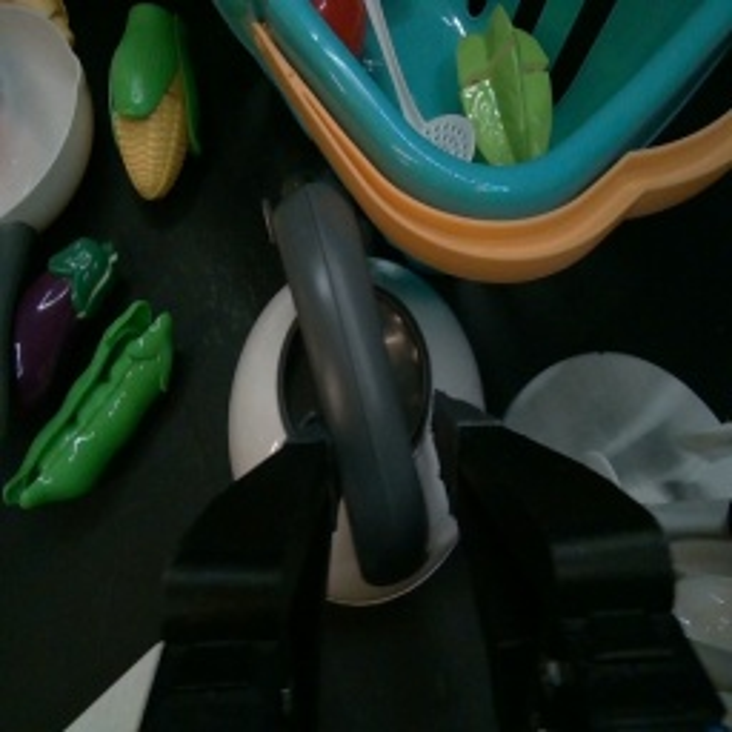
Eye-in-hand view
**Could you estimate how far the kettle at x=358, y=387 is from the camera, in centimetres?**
11 cm, roughly.

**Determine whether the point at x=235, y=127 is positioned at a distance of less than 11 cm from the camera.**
No

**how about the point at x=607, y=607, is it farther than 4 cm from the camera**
Yes

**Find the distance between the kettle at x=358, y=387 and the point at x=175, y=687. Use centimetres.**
My estimate is 6 cm.

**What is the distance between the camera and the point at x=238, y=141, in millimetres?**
It's roughly 236 mm from the lens.

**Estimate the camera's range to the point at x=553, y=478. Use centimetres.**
It's about 9 cm away.

